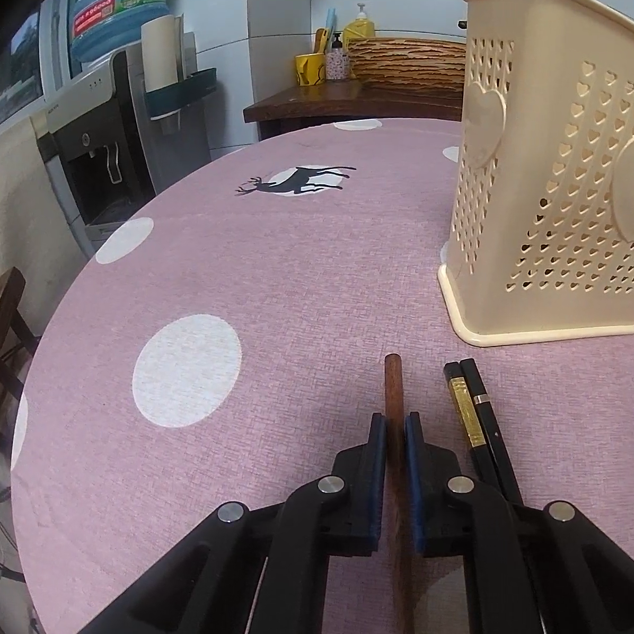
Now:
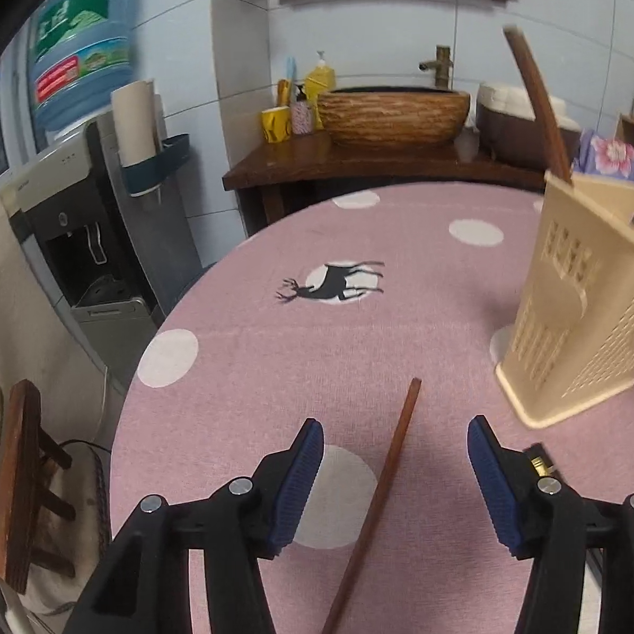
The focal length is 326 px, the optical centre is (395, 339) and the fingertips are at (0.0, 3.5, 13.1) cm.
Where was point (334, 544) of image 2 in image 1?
[171, 423]
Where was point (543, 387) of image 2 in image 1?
[475, 268]
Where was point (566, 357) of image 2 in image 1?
[493, 204]
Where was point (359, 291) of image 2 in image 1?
[317, 187]
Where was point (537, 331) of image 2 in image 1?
[469, 185]
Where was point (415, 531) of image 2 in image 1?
[258, 433]
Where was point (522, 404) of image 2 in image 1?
[460, 308]
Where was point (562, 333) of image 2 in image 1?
[488, 170]
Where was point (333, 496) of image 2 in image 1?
[193, 370]
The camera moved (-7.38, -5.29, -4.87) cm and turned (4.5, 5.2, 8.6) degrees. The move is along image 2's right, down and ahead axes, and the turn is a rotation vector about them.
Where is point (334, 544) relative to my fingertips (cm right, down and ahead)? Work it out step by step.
In image 1: (171, 423)
Lens distortion: too large to triangulate
Estimated depth ≈ 15.8 cm
Right of the camera ≈ -3.5 cm
Down from the camera ≈ 11.8 cm
Offset = (right, down, depth) − fingertips = (-3.5, 11.8, 15.8) − (0.0, 3.5, 13.1) = (-3.5, 8.3, 2.7) cm
Between the fingers? no
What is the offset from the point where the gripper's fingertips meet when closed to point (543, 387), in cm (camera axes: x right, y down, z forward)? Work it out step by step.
In image 1: (475, 268)
Lens distortion: too large to triangulate
Estimated depth ≈ 18.6 cm
Right of the camera ≈ 9.1 cm
Down from the camera ≈ 2.9 cm
Offset = (right, down, depth) − fingertips = (9.1, 2.9, 18.6) − (0.0, 3.5, 13.1) = (9.1, -0.6, 5.5) cm
Between the fingers? no
